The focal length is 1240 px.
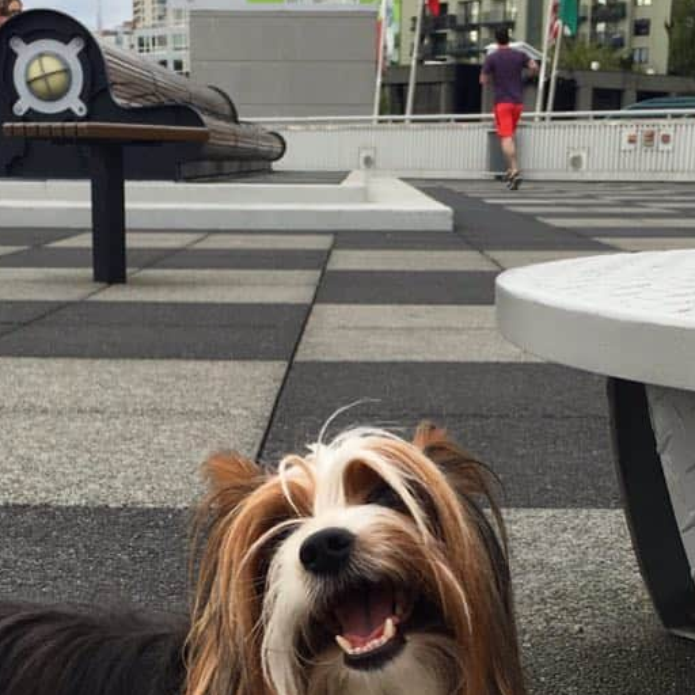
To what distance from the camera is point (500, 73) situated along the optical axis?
2343 centimetres

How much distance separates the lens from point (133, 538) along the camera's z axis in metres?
3.60

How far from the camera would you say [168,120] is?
43.2ft

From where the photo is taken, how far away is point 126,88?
13.4 metres

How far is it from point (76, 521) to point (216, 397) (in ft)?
5.81

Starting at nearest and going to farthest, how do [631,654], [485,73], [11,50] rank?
1. [631,654]
2. [11,50]
3. [485,73]

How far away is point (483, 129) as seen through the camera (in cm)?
3157

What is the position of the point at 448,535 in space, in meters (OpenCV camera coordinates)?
(0.13, 0.25, 1.61)

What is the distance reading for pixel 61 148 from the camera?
48.6ft

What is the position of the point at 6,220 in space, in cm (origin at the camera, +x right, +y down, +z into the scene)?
(-390, -144, 1437)

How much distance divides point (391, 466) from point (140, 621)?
728 millimetres

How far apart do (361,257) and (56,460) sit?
7.21m

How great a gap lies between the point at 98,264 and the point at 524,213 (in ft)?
30.7

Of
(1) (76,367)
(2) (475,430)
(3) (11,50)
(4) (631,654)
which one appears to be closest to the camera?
(4) (631,654)

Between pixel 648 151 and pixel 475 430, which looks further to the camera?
pixel 648 151

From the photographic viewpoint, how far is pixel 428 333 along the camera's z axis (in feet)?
23.9

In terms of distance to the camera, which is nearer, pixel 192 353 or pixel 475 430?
pixel 475 430

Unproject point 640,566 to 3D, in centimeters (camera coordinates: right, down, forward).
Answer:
(71, 53, 296)

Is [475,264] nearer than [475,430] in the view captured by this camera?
No

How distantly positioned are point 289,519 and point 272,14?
206ft

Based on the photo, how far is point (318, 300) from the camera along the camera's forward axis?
858 centimetres

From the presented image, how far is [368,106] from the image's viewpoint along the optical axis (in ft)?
217

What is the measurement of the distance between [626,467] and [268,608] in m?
1.47
